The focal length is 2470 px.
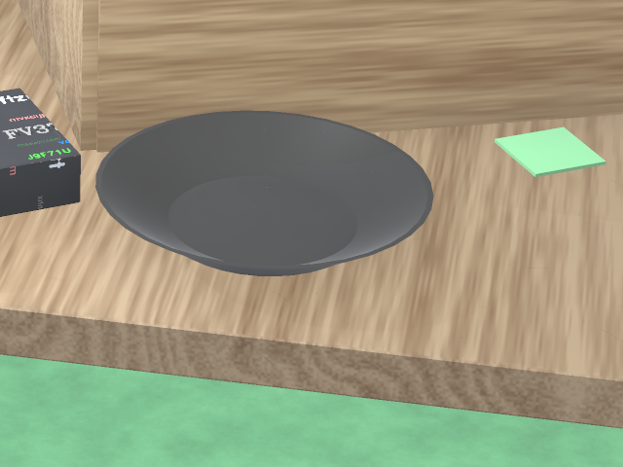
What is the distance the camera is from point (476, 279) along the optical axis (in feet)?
4.167

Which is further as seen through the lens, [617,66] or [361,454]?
[361,454]

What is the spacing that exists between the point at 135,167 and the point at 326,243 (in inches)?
4.51

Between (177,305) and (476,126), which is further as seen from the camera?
(476,126)

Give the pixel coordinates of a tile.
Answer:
(549, 152)

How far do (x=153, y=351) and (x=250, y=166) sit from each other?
0.548ft

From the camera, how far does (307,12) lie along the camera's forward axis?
1.364 m

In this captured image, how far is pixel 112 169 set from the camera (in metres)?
1.305

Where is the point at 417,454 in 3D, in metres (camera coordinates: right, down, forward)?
(0.120, 0.251, 2.802)

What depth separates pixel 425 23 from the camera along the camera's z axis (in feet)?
4.553

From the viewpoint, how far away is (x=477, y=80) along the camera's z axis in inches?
55.69

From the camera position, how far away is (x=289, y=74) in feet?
4.527

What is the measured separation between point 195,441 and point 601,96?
142.6 cm

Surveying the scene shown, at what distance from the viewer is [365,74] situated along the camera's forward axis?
1.393 meters

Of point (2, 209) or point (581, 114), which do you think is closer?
point (2, 209)

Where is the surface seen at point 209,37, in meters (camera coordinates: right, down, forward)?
(-0.056, -0.107, 1.355)

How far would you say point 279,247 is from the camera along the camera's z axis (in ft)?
4.198

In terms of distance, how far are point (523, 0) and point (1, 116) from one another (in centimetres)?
30.1
